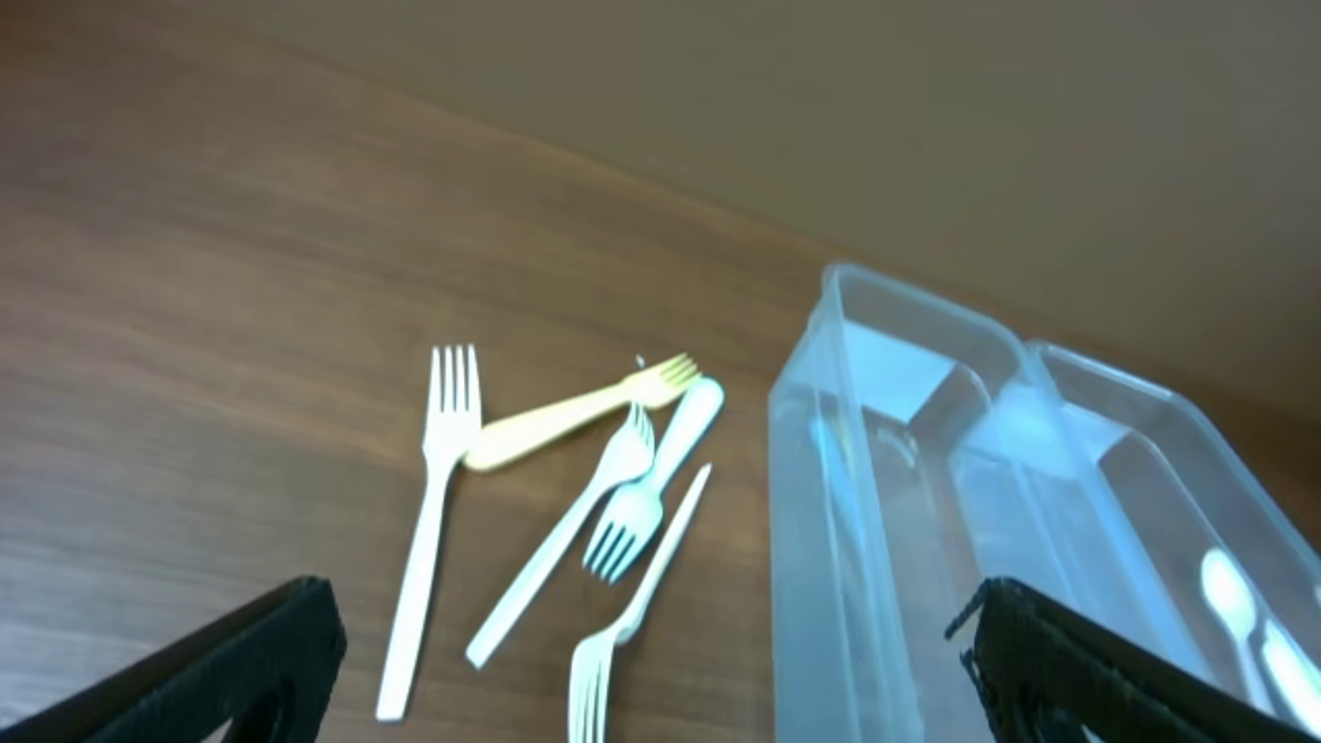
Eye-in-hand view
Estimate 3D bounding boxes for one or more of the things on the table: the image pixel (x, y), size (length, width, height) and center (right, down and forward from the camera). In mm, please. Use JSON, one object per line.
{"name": "white plastic fork", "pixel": [453, 422], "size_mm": [187, 26, 15], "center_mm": [-98, 52, 295]}

